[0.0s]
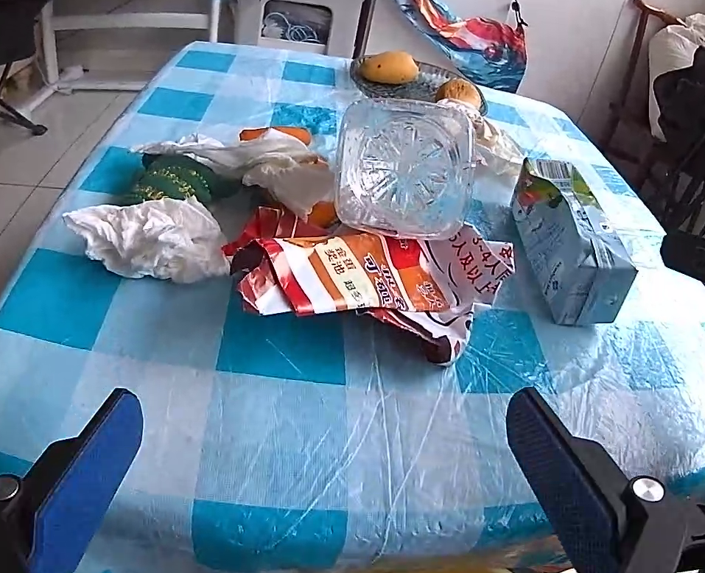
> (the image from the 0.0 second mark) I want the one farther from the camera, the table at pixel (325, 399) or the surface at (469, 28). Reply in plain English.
The more distant is the surface at (469, 28).
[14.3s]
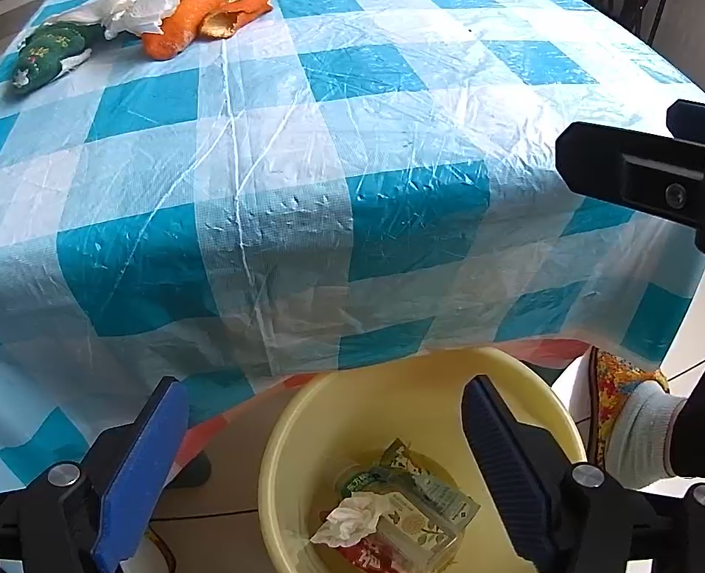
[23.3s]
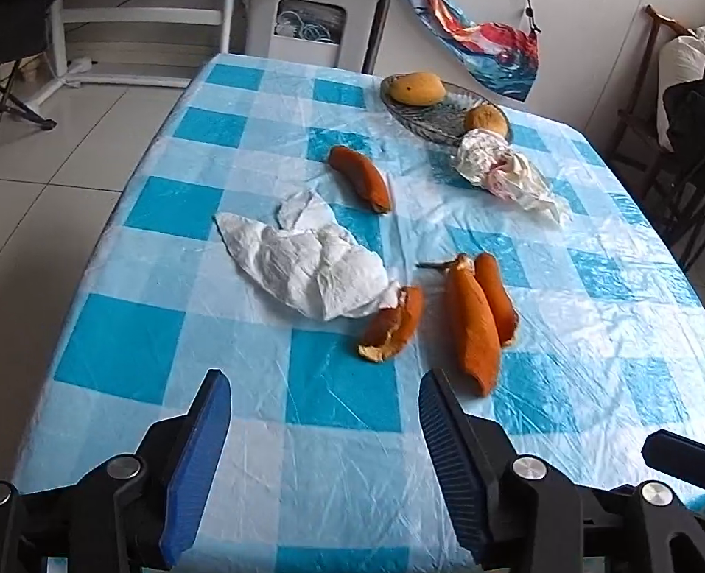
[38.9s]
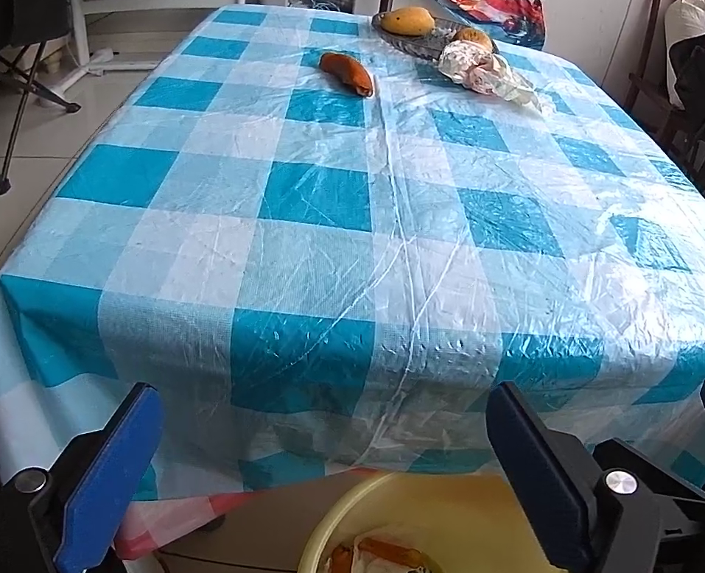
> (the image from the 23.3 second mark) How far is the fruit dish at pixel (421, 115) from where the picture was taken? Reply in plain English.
It's 17.6 inches away.
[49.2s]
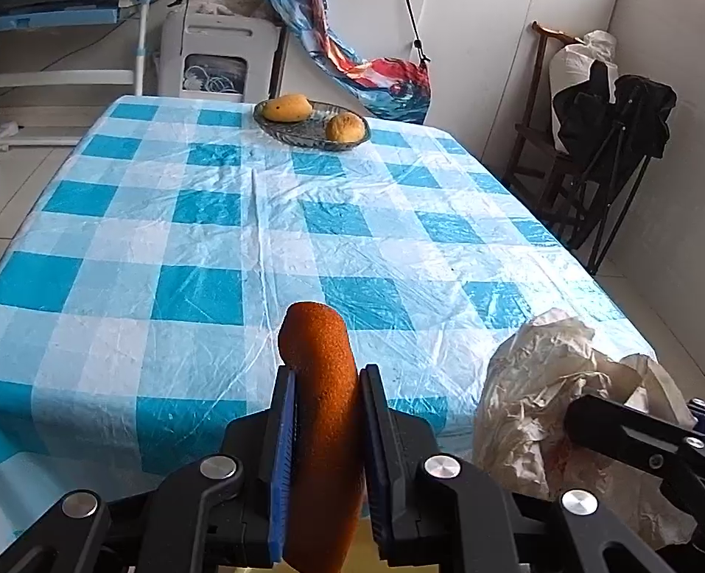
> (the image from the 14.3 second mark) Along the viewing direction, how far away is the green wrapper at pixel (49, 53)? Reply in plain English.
Somewhere near 7.7 inches.
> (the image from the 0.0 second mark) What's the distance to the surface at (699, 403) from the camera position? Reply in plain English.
Looks like 9.2 inches.
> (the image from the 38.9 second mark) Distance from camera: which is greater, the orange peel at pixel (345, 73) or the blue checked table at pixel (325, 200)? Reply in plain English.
Farther: the orange peel
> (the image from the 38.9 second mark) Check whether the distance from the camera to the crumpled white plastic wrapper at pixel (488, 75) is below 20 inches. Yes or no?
yes
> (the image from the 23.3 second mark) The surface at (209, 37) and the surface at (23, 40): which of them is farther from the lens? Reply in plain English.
It's the surface at (209, 37).
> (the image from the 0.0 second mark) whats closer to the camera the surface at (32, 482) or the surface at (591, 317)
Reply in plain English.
I'd say the surface at (32, 482).
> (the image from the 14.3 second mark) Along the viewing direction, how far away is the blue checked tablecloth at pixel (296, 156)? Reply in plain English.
I'd estimate 6.4 inches.
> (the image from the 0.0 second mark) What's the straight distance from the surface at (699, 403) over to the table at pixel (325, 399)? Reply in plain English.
10.2 inches or so.
